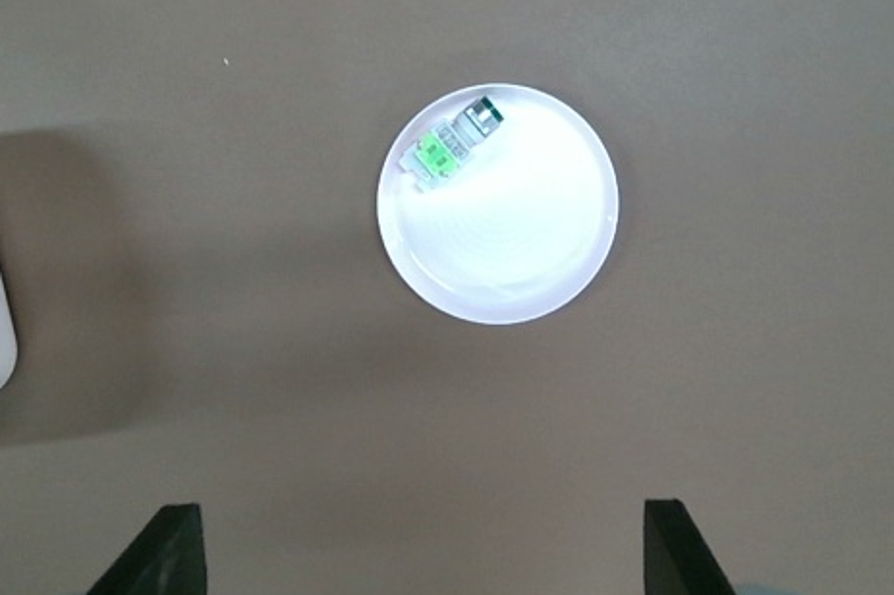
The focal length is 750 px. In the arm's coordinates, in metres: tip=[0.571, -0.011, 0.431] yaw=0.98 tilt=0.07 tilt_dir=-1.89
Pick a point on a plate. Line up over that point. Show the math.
Plate: pixel (497, 246)
Spot straight below the gripper: (491, 247)
Offset right in the image ≈ 0.004 m
Offset up in the image ≈ 0.001 m
Image right, in the arm's axes = (cos(yaw), sin(yaw)) = (cos(0.98), sin(0.98)) = (0.557, 0.830)
Image up, in the arm's axes = (-sin(yaw), cos(yaw)) = (-0.830, 0.557)
Move = offset right × image right + offset up × image up = 0.004 × (0.557, 0.830) + 0.001 × (-0.830, 0.557) = (0.001, 0.004) m
Target = tip + move = (0.571, -0.011) + (0.001, 0.004) = (0.572, -0.007) m
Distance to move = √(0.001² + 0.004²) = 0.004 m
Lined up before the move (within 0.02 m)? 0.004 < 0.02, so yes
